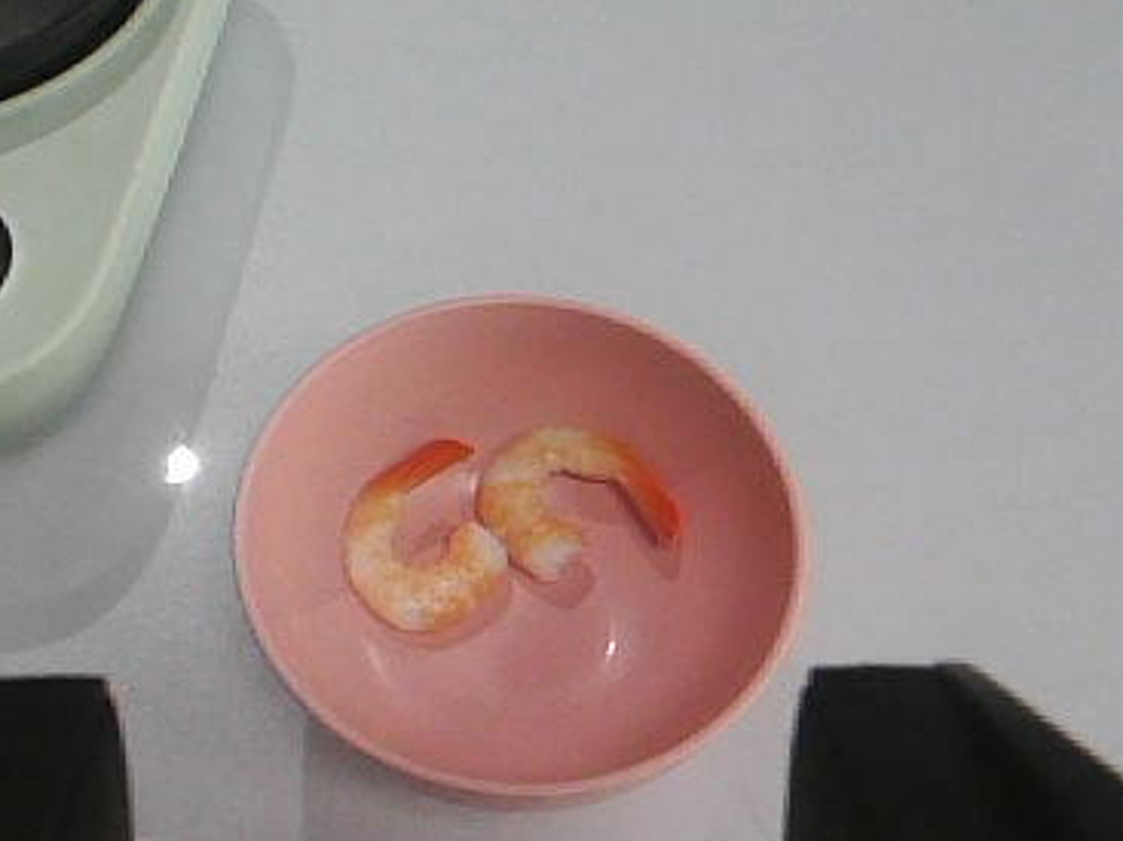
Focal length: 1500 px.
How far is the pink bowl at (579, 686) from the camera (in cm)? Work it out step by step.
Physical span ≈ 13.2 cm
Edge pixels: (289, 398), (752, 696)
Span in pixels = √((752 − 289)² + (696 − 398)²) = 551 px
Depth = focal length × physical span / span in pixels = 1500 × 13.2 / 551 = 35.9 cm
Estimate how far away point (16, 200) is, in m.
0.41
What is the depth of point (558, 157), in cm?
50.5
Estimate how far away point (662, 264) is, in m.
0.48
